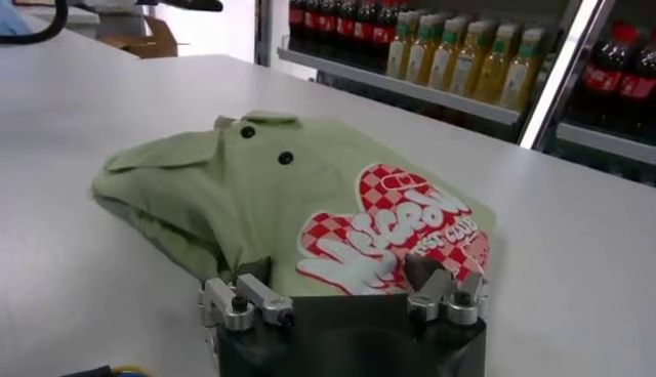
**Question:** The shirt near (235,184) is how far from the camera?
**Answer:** 0.266 meters

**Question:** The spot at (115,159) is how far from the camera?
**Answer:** 0.286 meters

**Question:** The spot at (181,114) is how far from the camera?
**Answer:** 0.456 meters

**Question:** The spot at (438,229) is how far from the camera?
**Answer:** 0.252 meters

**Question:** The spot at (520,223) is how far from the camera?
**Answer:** 0.324 meters

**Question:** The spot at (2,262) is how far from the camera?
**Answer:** 0.217 meters

